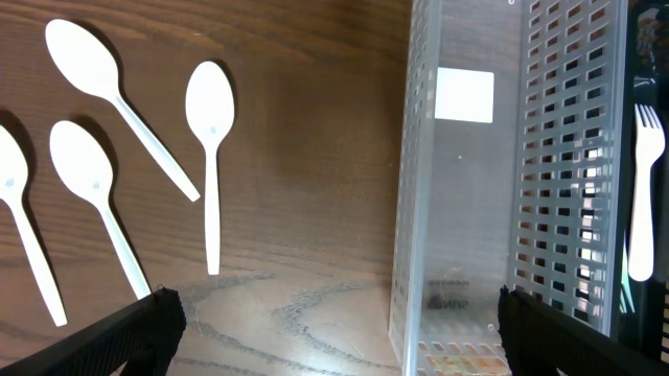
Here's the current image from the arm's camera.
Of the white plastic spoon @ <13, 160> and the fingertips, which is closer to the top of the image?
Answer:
The white plastic spoon @ <13, 160>.
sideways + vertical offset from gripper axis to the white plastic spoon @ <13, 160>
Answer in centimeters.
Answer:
25 centimetres left, 2 centimetres down.
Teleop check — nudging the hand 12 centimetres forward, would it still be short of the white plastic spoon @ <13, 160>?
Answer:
Yes
